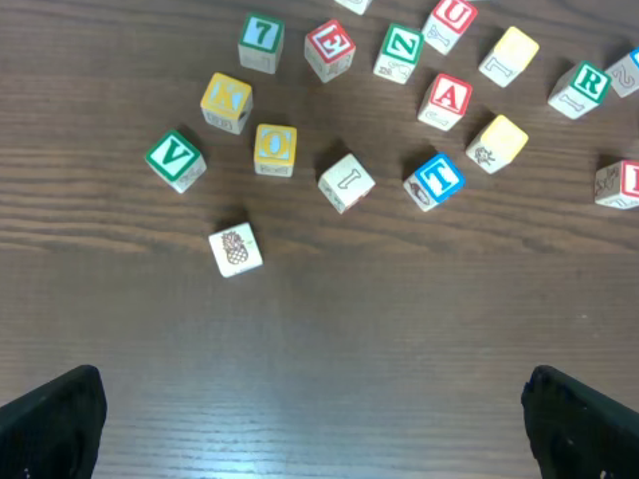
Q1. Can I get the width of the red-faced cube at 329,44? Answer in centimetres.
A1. 3.8

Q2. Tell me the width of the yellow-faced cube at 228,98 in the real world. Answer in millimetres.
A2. 35

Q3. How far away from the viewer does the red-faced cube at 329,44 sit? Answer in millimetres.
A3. 342

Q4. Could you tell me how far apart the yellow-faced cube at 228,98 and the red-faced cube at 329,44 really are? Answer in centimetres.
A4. 9.1

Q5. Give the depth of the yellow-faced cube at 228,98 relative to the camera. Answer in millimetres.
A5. 327

